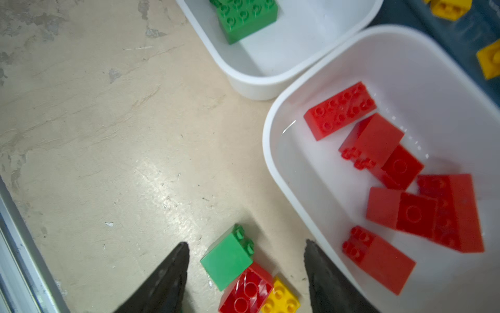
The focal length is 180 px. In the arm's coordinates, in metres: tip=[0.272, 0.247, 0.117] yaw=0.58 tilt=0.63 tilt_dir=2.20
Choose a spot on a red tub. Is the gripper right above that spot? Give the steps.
Red tub: at (269, 141)
Going straight down, the gripper lands at: (248, 217)
Gap right in the image ≈ 0.018 m
Gap up in the image ≈ 0.066 m
Image right, in the arm's axes = (cos(yaw), sin(yaw)) = (cos(0.58), sin(0.58)) = (0.836, 0.548)
Image up, in the arm's axes = (-sin(yaw), cos(yaw)) = (-0.548, 0.836)
Move = gap right * image right + gap up * image up = 0.018 * (0.836, 0.548) + 0.066 * (-0.548, 0.836) = (-0.021, 0.065) m
Target = tip + move = (0.272, 0.247) + (-0.021, 0.065) = (0.251, 0.312) m
Length of the move = sqrt((-0.021)^2 + 0.065^2) = 0.068 m
Lined up (within 0.02 m)? 0.068 >= 0.02, so no
